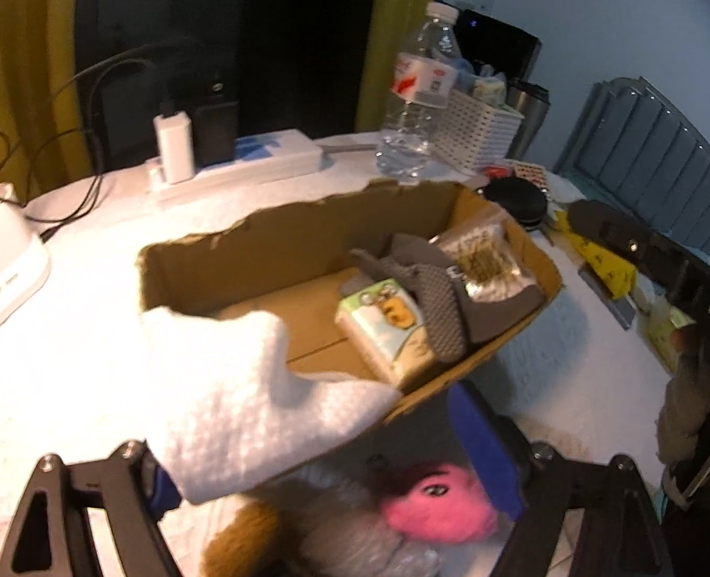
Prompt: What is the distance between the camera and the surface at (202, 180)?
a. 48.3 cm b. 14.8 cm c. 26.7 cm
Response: c

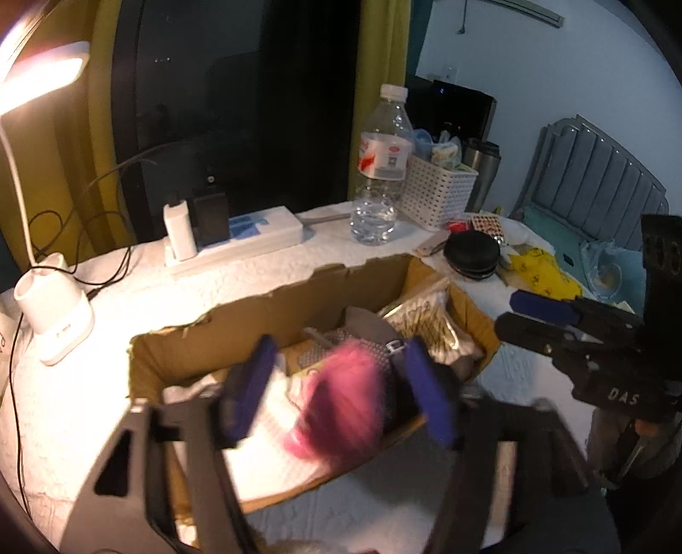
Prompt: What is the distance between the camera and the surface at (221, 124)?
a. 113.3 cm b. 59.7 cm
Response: b

